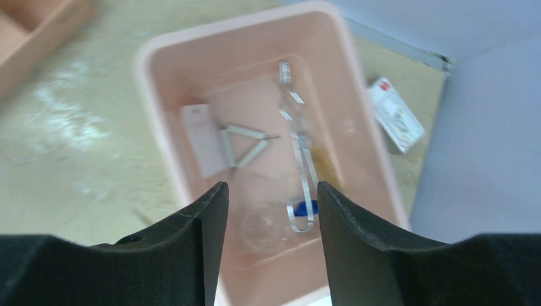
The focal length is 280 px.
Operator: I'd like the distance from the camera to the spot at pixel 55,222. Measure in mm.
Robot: 359 millimeters
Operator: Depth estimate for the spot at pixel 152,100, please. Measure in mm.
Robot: 248 millimeters
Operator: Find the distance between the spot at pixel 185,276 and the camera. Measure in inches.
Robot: 3.0 inches
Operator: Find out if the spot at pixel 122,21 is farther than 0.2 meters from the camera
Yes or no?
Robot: yes
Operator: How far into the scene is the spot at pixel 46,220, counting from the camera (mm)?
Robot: 357 millimeters
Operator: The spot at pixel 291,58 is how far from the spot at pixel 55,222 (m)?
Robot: 0.382 meters
